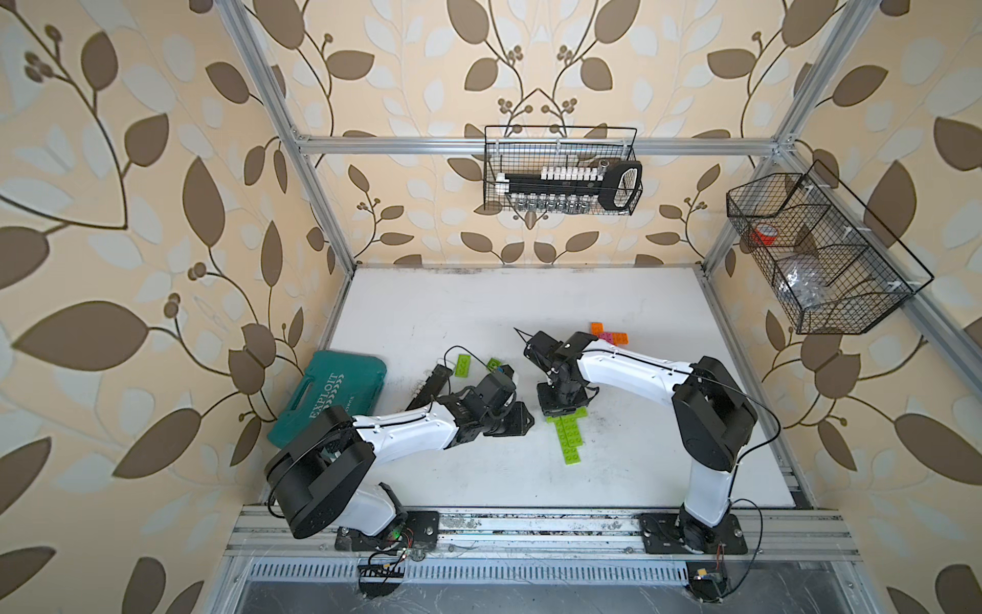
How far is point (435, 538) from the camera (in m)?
0.747
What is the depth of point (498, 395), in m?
0.687
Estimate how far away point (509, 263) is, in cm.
126.0
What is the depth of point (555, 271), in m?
1.223
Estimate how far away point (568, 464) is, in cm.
84.3
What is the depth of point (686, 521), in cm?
67.1
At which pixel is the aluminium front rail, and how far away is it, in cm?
(464, 535), 76.6 cm
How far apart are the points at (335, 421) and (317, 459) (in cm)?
5.8
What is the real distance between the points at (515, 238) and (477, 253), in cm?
13.6
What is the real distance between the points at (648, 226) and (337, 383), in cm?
96.9
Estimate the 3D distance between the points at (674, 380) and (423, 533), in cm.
57.7
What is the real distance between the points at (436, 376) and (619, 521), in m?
0.526
